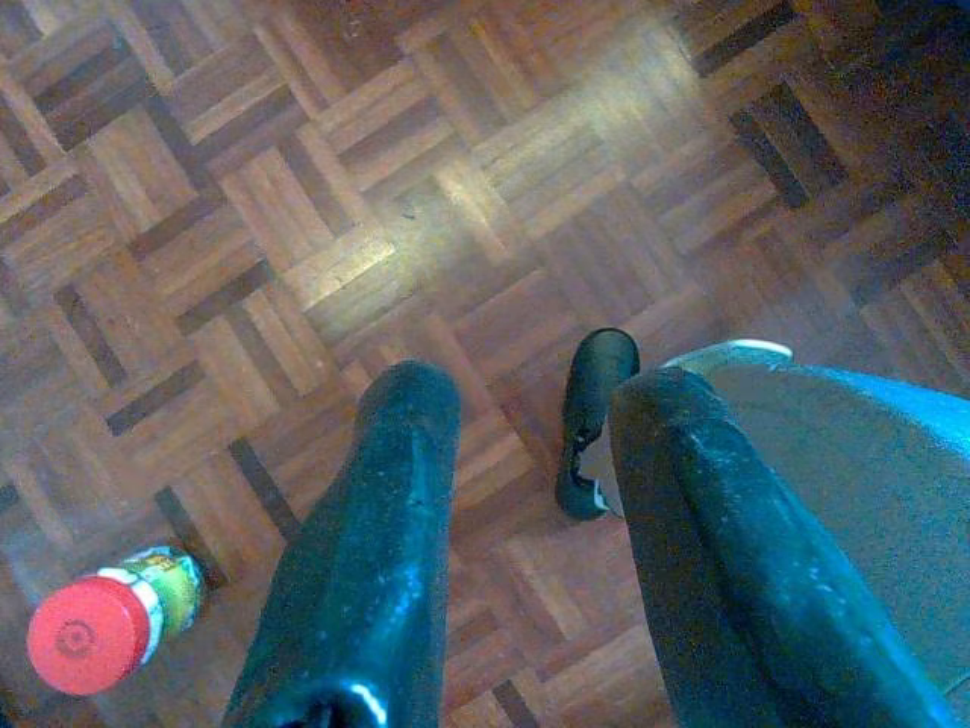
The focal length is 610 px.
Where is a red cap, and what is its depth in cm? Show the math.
Pixel: (88, 630)
Endpoints: (58, 592), (117, 680)
Size in the image = sqrt((117 - 58)**2 + (680 - 592)**2) = 106 px
Physical size ~ 9.8 cm
Depth = focal length * physical size / size in the image = 610 * 9.8 / 106 = 56.4 cm
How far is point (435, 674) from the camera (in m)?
0.061
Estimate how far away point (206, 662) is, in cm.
66.6
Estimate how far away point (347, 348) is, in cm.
66.7
